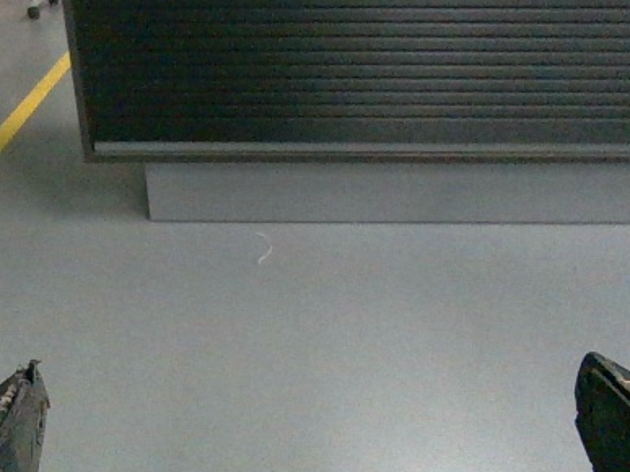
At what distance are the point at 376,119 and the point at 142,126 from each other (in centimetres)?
39.7

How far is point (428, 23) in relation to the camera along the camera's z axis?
104.4 centimetres

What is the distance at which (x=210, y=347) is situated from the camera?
1.00m

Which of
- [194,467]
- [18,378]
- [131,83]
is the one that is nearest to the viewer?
[18,378]

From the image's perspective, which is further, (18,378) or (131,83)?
(131,83)

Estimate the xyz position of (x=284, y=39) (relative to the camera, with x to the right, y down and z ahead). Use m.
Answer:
(-0.050, -0.311, 1.036)

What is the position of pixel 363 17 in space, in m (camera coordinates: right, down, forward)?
(0.074, -0.342, 1.032)

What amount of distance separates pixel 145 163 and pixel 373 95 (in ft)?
1.43

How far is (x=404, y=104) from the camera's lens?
1106 mm

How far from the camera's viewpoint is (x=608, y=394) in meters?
0.10

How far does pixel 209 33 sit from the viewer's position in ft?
3.35

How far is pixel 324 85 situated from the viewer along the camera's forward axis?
3.548ft

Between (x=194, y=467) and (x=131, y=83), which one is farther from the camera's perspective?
(x=131, y=83)

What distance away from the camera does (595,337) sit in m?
1.06

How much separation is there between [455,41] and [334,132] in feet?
0.78

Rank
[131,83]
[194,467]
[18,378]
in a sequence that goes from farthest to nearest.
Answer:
[131,83] > [194,467] > [18,378]

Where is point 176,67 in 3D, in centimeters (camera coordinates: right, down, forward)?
(-22.5, -27.5, 104.8)

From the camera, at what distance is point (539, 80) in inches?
43.53

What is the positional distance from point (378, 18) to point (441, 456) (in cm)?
65.0

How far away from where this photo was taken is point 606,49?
3.562 feet

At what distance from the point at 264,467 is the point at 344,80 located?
2.026ft

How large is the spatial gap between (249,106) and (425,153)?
31.4 cm
